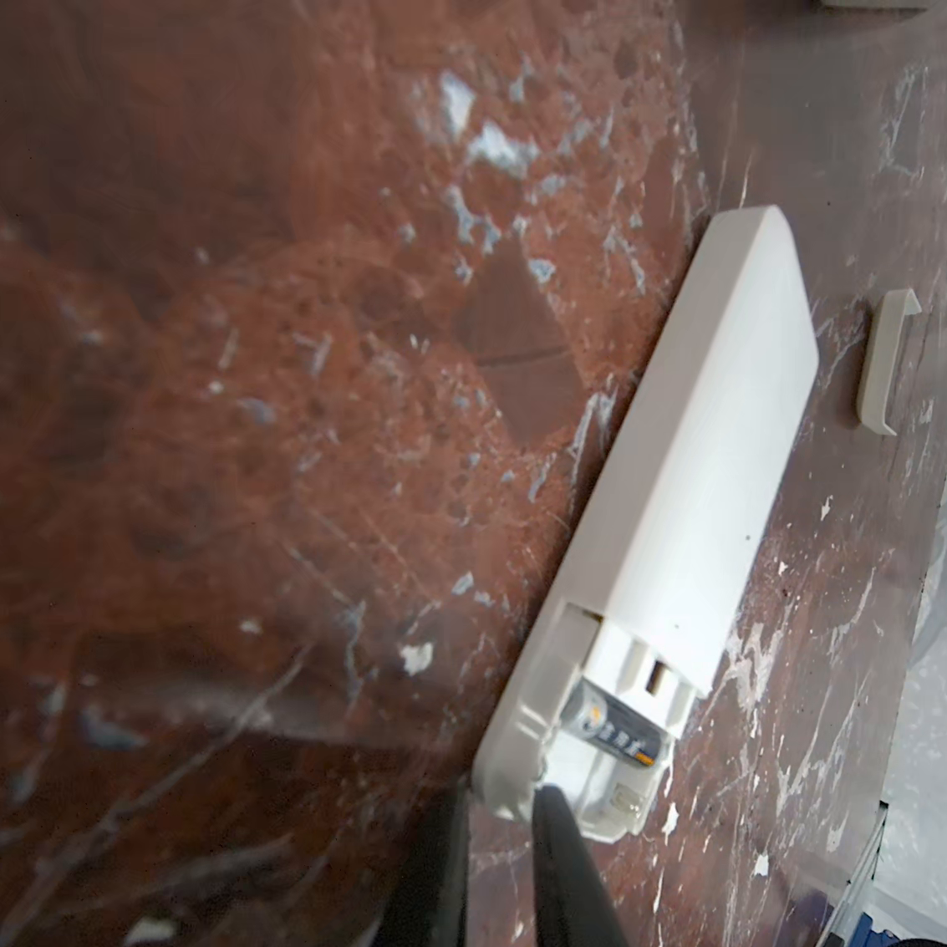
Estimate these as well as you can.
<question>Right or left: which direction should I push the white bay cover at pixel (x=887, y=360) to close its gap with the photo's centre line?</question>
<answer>left</answer>
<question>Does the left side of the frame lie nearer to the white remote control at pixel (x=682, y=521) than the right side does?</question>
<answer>no</answer>
